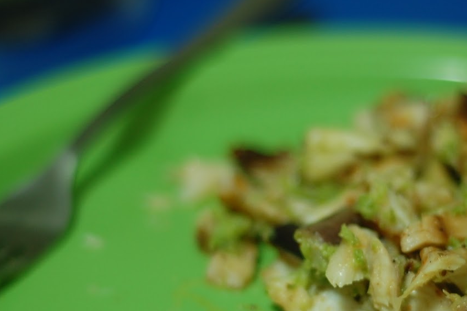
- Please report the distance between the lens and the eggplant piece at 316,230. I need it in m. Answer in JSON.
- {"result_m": 0.278}
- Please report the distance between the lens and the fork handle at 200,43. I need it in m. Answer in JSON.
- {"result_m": 0.362}
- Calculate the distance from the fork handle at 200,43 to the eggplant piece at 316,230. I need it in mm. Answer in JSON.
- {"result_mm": 108}
